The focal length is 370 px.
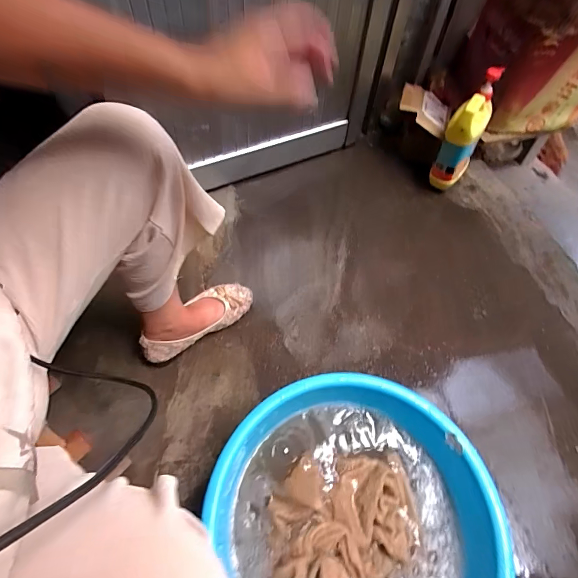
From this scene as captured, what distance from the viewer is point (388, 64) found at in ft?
3.191

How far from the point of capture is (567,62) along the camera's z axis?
0.848 m

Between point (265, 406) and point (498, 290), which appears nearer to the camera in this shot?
point (265, 406)

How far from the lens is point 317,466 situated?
550mm

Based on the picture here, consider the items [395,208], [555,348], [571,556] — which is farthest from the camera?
[395,208]

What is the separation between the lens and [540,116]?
954 millimetres

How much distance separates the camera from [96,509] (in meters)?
0.244

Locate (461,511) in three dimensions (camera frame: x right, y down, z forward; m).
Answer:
(0.232, 0.300, 0.503)

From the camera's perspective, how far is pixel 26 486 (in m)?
0.219

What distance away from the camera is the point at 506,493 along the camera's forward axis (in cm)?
61.4

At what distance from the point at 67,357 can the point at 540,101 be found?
1.198 metres

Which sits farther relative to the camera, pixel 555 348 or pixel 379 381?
pixel 555 348

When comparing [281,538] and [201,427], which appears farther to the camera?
[201,427]

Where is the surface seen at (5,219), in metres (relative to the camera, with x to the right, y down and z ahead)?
(-0.291, -0.071, 0.382)

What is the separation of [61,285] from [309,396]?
367mm

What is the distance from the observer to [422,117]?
923 mm

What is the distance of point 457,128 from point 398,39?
0.304 meters

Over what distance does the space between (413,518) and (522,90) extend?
0.954 metres

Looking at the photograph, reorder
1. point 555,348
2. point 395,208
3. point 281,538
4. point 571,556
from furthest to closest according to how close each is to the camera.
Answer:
point 395,208, point 555,348, point 571,556, point 281,538

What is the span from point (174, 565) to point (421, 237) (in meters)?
0.830

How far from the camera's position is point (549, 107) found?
0.942 m

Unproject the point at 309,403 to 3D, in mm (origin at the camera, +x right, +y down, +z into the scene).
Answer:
(32, 180, 585)

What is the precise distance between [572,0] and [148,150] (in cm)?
87.9
